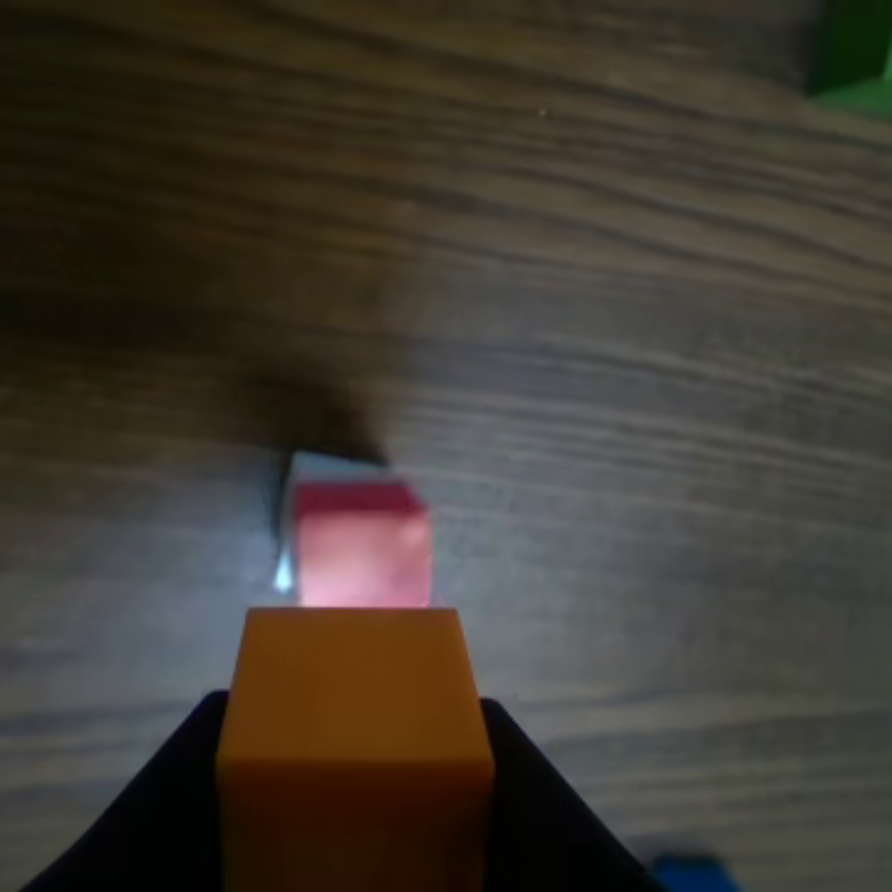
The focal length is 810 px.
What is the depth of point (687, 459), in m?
0.21
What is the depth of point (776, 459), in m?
0.21
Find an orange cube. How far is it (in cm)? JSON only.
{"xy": [355, 747], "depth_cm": 7.5}
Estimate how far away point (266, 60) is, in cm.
18.2
